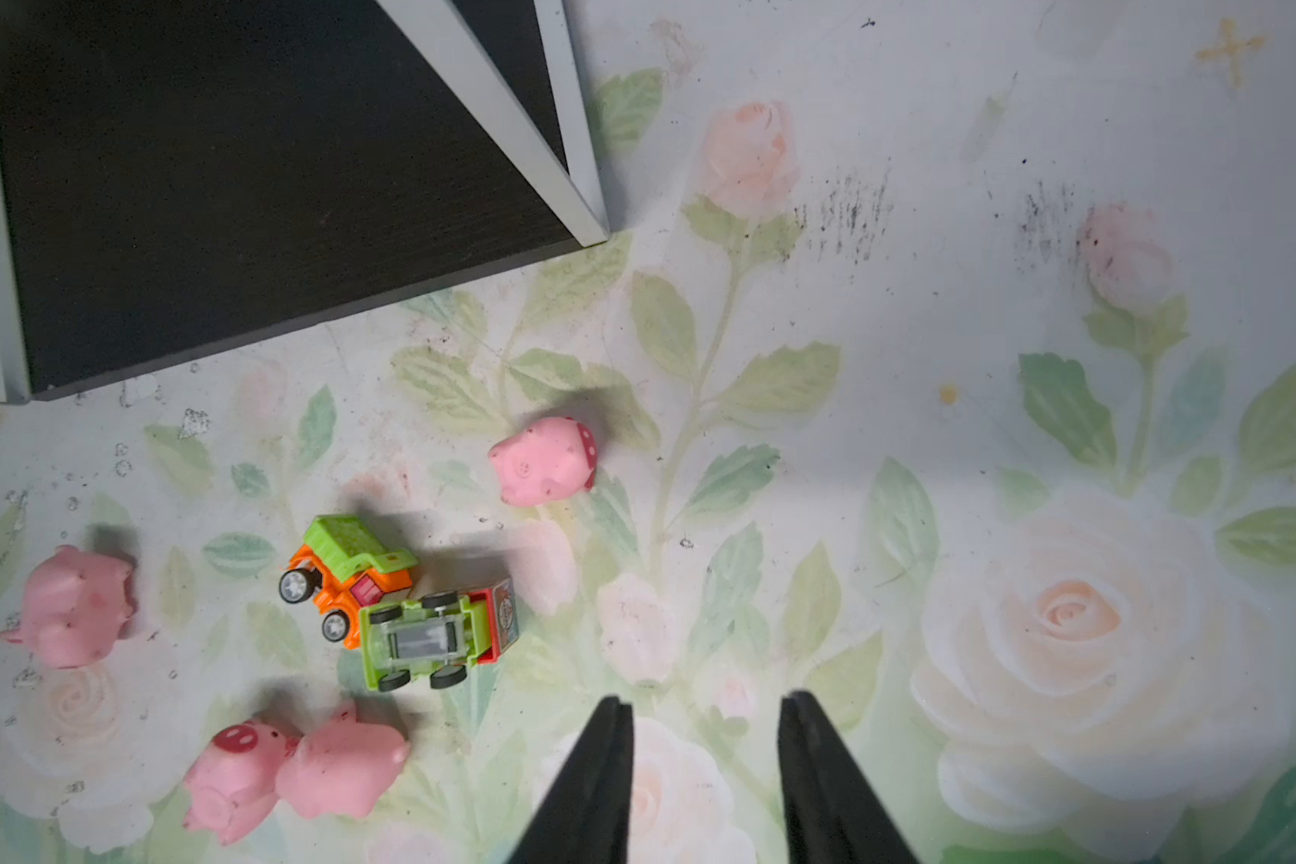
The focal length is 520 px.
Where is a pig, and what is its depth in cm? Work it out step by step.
Location: (544, 462)
Edge pixels: (498, 474), (597, 446)
Size in the image = sqrt((597 - 498)**2 + (474 - 446)**2) = 103 px
Actual size ~ 4.2 cm
Depth = focal length * actual size / size in the image = 520 * 4.2 / 103 = 21.2 cm
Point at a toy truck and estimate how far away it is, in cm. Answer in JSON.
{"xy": [344, 570], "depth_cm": 21.2}
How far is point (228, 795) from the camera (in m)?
0.209
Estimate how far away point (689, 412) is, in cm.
22.7
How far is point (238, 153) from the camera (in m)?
0.243
